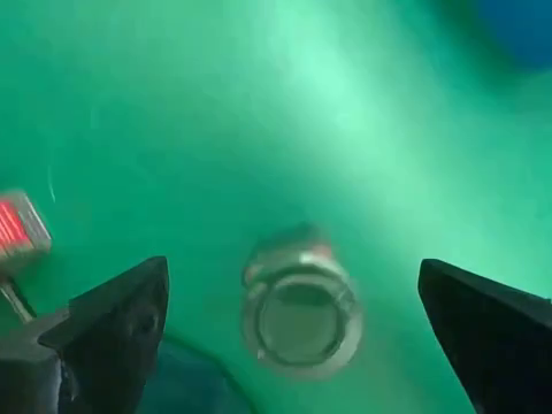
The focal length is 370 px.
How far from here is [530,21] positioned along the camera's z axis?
200 millimetres

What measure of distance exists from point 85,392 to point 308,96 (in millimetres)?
202

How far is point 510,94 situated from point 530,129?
0.079ft

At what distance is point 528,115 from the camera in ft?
0.739

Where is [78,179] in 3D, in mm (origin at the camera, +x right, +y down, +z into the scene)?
(-131, -18, 242)

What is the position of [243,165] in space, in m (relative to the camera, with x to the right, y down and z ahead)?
(-0.021, -0.027, 0.237)

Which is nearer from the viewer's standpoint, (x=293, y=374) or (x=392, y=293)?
(x=293, y=374)

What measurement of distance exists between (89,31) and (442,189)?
0.799 ft

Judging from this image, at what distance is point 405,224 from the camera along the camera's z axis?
23.5 cm

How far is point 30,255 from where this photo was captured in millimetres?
226

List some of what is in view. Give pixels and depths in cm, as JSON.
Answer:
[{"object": "loose green-capped jar", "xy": [300, 313], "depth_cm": 13.3}]

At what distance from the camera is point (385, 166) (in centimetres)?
23.2

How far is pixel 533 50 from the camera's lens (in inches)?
8.38

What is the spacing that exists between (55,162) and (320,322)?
208mm

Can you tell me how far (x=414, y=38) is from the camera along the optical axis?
22.5 cm

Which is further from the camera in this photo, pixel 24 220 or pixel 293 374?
pixel 24 220

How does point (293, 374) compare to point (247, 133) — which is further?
point (247, 133)

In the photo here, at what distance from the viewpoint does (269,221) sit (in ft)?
0.785
